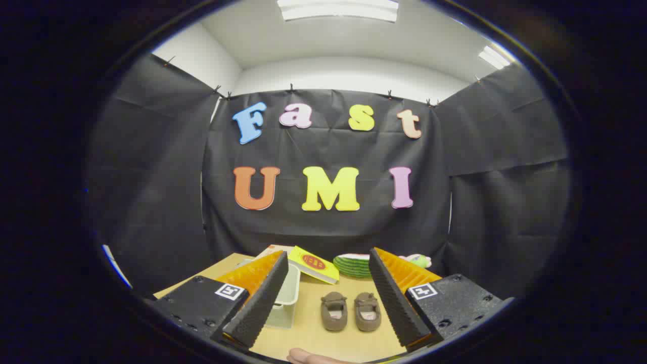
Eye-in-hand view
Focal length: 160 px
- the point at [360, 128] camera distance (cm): 103.9
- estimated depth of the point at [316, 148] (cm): 103.0
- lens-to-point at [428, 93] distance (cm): 112.1
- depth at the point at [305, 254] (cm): 74.1
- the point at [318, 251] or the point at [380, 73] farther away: point at [380, 73]
